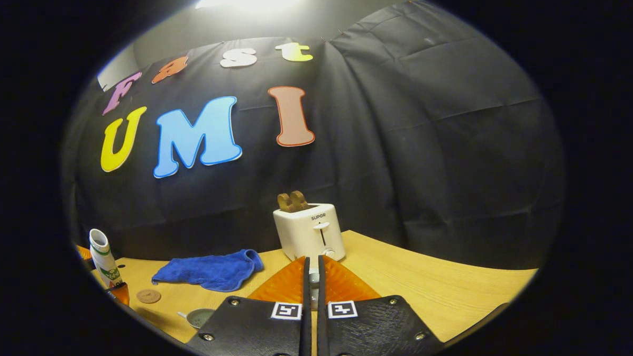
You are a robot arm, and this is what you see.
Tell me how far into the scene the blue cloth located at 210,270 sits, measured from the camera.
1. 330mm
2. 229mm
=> 1
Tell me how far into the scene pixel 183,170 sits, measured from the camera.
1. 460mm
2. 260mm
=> 1
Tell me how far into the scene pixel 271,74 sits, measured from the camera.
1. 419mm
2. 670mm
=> 2
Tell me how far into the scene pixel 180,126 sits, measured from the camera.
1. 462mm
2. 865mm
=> 1
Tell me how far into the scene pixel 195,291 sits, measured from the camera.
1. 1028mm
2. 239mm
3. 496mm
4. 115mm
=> 2
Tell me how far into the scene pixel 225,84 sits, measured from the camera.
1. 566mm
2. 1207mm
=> 1
